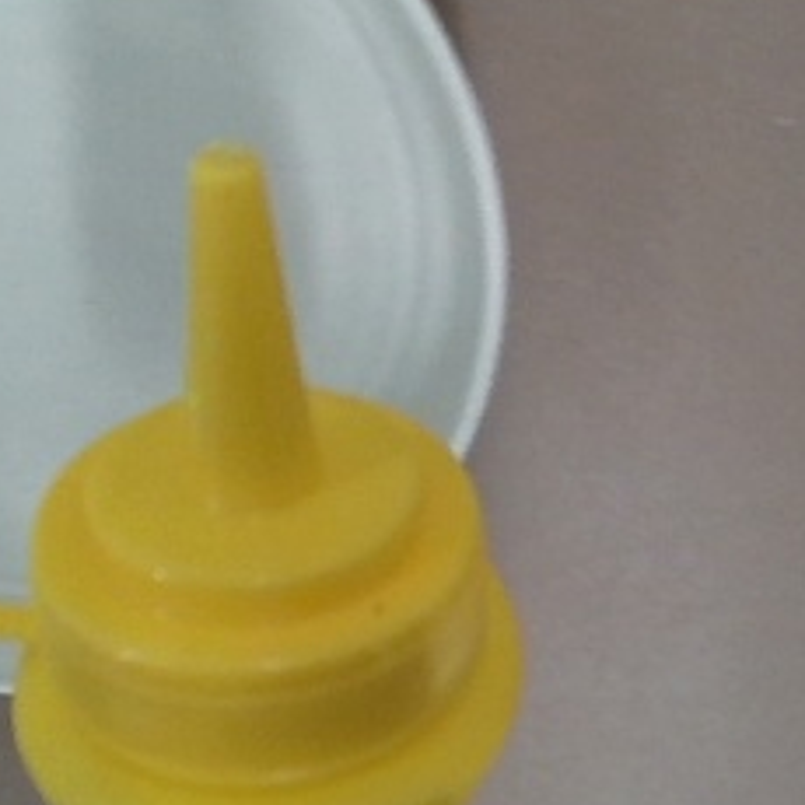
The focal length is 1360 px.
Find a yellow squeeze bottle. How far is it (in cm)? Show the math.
Location: (264, 712)
Edges: (35, 619), (479, 780)
Apparent size = sqrt((479 - 35)**2 + (780 - 619)**2) = 472 px
Real size ~ 4.0 cm
Depth = focal length * real size / apparent size = 1360 * 4.0 / 472 = 11.5 cm
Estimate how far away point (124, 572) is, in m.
0.108
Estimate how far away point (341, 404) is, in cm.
12.0
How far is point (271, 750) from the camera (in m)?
0.107
